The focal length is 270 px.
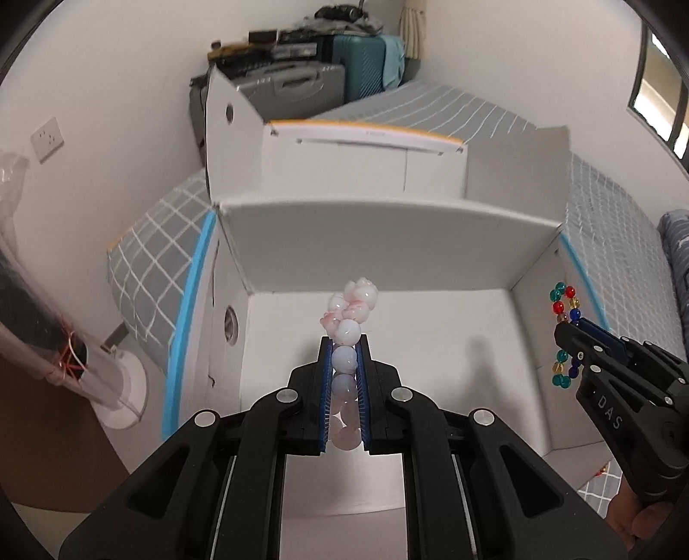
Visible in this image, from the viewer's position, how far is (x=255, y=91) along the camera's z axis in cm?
48.3

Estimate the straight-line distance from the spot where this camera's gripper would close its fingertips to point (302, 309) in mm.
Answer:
143

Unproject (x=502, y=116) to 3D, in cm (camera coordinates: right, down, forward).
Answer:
(63.9, -67.1, 76.6)

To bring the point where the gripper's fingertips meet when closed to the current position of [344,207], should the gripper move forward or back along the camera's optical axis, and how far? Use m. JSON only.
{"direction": "forward", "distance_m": 0.060}

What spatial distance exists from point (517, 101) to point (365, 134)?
0.977 m

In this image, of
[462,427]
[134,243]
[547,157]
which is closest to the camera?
[462,427]

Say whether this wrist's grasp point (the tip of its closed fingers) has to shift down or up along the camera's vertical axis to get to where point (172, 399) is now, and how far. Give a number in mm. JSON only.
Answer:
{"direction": "down", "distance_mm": 22}

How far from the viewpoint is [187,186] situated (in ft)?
1.217

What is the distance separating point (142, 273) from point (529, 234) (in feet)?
1.514

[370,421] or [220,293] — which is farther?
[220,293]

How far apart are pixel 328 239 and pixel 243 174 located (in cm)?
12.6

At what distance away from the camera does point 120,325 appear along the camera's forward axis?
0.726 meters

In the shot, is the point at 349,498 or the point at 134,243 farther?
the point at 134,243

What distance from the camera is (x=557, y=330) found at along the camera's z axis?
0.462 feet

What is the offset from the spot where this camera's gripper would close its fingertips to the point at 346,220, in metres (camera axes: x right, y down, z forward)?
(0.003, -0.083, 0.070)

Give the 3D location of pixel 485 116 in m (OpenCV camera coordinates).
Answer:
(0.537, -0.631, 0.749)

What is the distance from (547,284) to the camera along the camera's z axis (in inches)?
9.20

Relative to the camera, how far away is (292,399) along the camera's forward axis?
73mm

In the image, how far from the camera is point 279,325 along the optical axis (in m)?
0.254

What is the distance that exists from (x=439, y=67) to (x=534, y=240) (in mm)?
1148

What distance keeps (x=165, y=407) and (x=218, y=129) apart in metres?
0.200

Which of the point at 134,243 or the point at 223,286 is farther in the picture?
the point at 134,243

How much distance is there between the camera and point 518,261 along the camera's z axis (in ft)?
0.832

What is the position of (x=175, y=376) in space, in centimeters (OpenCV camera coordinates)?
(-8.5, 4.7, 10.8)

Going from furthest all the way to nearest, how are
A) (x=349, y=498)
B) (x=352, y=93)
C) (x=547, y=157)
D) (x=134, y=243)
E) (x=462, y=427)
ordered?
(x=352, y=93), (x=134, y=243), (x=547, y=157), (x=349, y=498), (x=462, y=427)

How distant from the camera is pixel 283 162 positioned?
1.206ft
